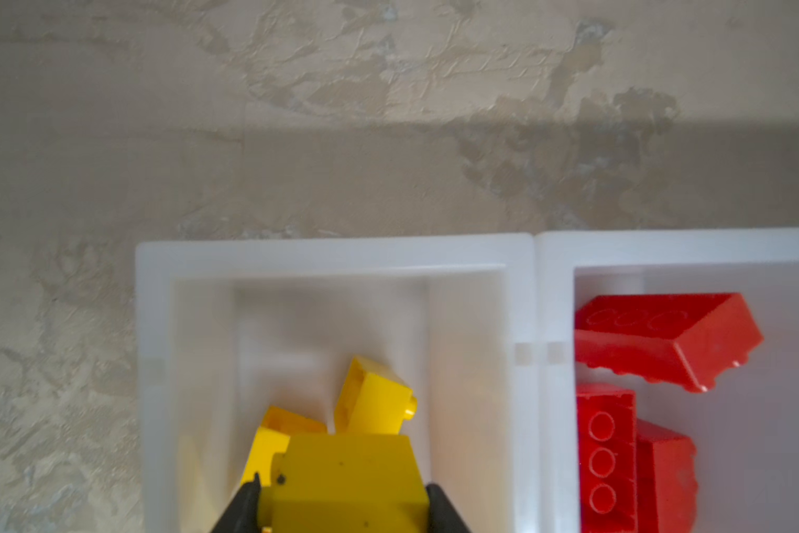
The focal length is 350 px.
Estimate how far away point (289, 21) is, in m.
0.177
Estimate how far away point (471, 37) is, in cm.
18.3
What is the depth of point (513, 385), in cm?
10.8
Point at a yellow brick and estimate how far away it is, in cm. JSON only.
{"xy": [350, 499], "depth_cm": 8.1}
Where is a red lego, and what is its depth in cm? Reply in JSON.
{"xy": [675, 339], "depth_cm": 12.9}
